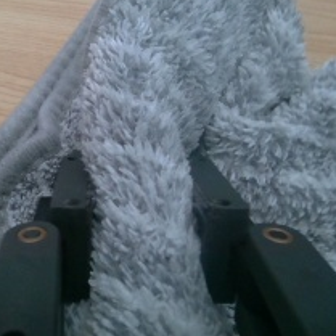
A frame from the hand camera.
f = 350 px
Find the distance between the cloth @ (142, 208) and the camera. The estimated depth of the cloth @ (142, 208) from the camera is 7.8 cm.
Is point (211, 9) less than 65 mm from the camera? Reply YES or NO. NO
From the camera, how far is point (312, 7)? Measured from the camera, point (312, 7) is 18.9 cm away.
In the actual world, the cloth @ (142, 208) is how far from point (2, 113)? The Euclidean distance from the cloth @ (142, 208) to point (2, 113) measures 7.4 cm.
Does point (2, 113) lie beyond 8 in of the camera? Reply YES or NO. NO
